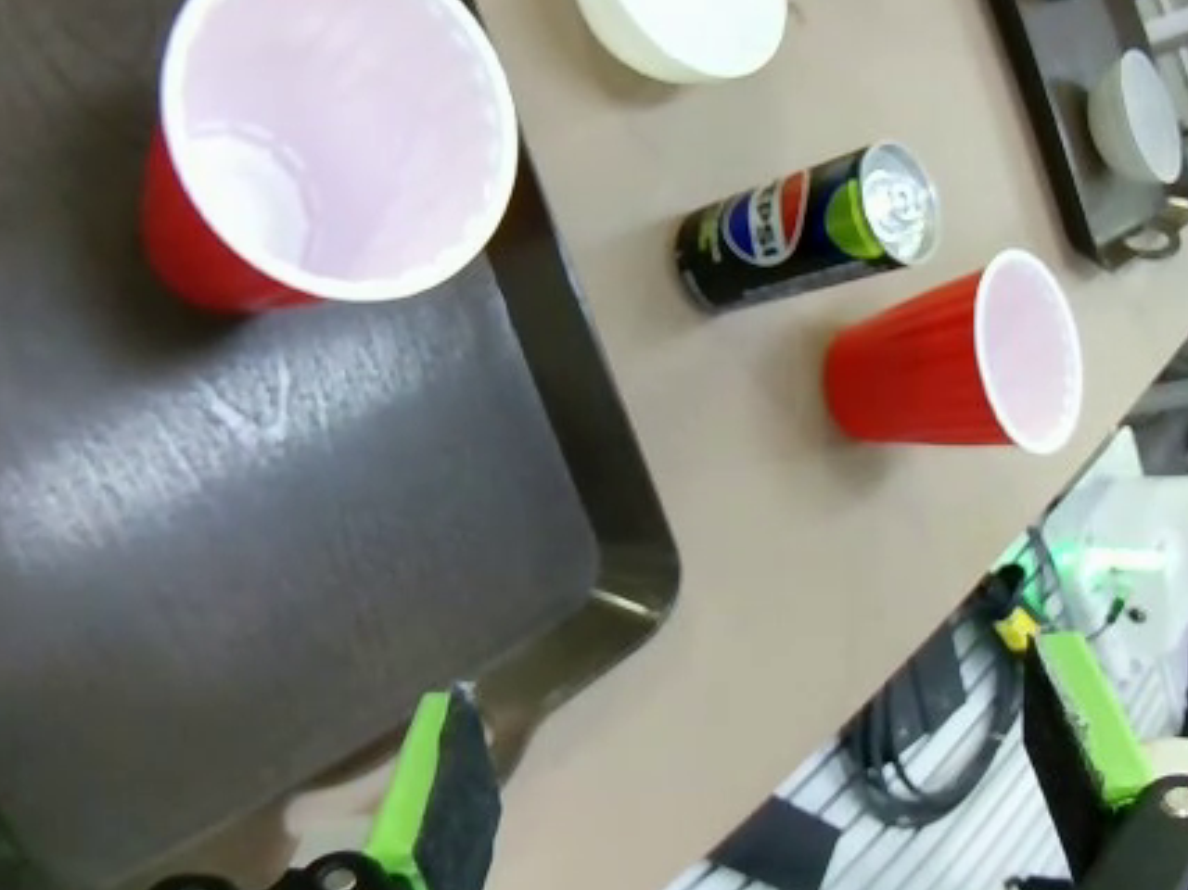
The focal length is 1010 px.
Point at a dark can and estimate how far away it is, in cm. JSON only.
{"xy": [858, 212], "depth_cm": 38.9}
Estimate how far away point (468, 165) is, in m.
0.29
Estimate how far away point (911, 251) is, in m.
0.40
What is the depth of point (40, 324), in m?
0.28
